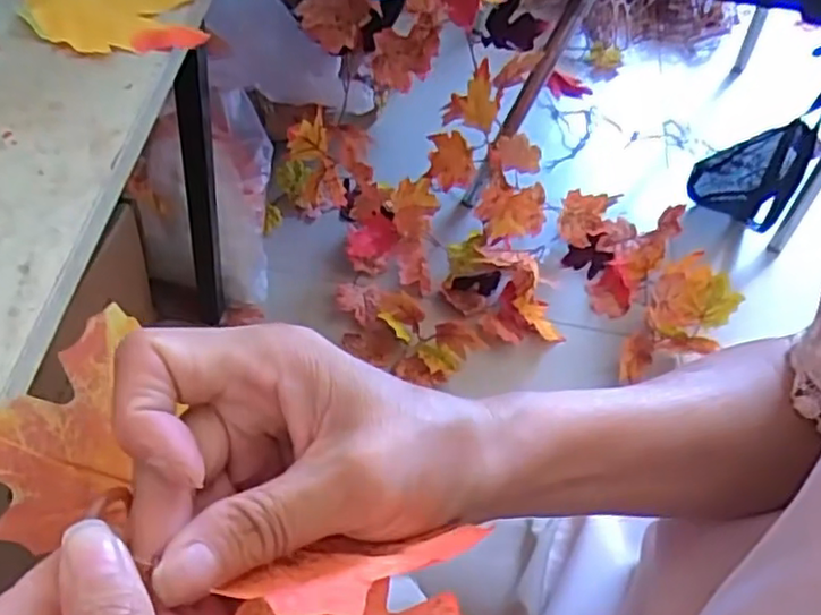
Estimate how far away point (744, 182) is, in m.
1.174
